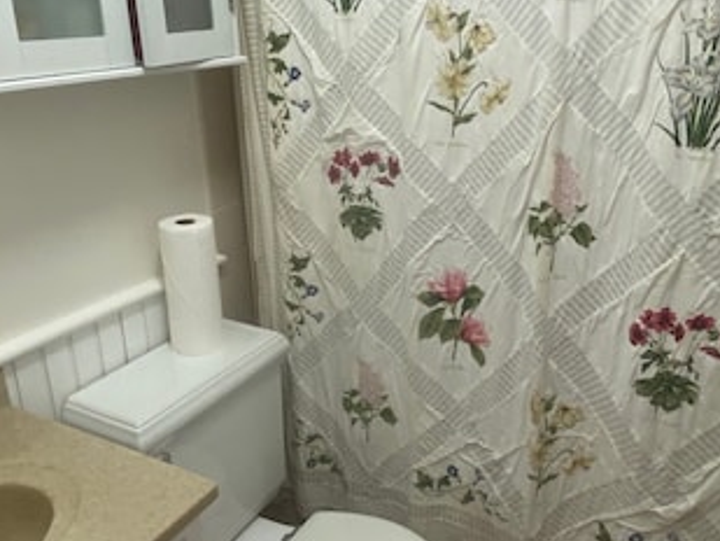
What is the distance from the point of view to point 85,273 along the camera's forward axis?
1357mm

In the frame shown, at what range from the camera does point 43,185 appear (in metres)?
1.25

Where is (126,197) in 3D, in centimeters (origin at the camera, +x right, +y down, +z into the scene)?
(-46, -15, 141)

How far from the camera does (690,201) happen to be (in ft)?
3.67

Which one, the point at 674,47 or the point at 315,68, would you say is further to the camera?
the point at 315,68

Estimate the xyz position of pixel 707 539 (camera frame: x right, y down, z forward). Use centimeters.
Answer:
(63, 49, 131)

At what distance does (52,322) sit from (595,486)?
1065 millimetres

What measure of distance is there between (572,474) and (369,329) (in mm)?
493

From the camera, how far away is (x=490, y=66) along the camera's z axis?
121cm

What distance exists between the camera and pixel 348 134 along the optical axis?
4.54ft

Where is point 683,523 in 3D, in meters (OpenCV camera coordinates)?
(0.59, 0.46, 1.31)

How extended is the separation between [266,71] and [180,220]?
0.35 m

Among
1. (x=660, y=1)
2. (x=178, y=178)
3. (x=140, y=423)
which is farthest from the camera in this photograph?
(x=178, y=178)

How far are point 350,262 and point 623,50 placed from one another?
2.19 feet

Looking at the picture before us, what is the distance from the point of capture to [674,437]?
126cm

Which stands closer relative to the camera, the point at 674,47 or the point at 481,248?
the point at 674,47

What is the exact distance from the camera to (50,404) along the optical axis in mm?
1334

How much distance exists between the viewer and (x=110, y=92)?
1327mm

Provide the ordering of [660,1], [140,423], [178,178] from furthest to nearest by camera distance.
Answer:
[178,178], [140,423], [660,1]

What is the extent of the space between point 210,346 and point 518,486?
2.24 feet

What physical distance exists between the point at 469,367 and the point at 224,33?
2.62 ft

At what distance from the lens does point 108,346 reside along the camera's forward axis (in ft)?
4.63

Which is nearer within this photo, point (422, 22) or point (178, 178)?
point (422, 22)
